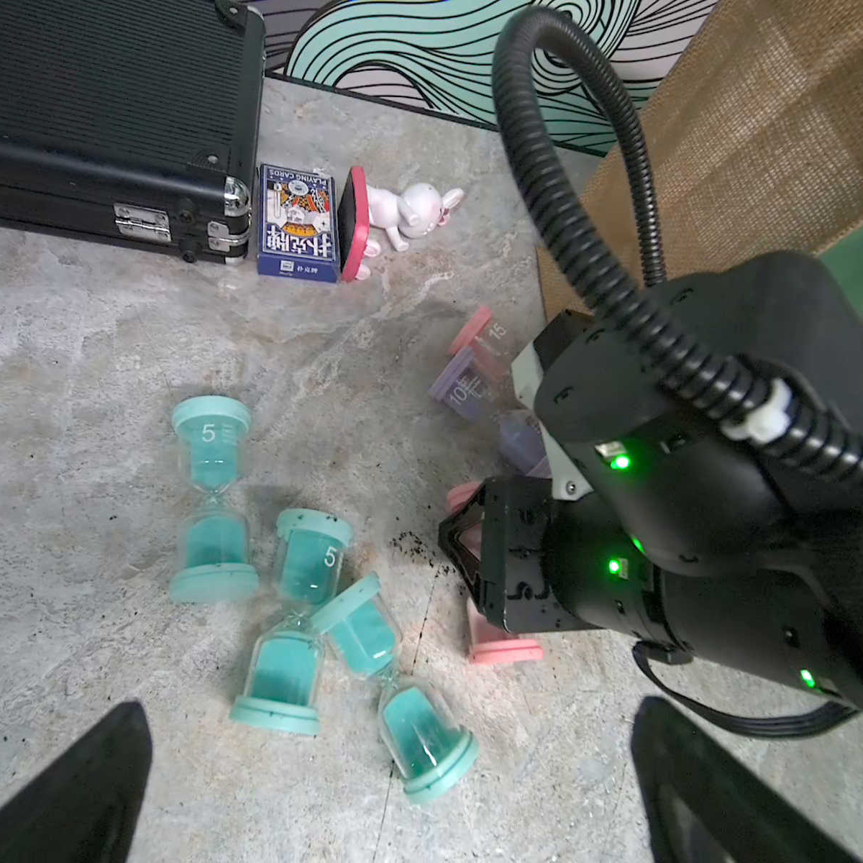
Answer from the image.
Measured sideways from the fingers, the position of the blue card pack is 7.2cm to the left.
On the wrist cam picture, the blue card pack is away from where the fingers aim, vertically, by 7.5cm up.
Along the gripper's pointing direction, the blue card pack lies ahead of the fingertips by 34.9cm.
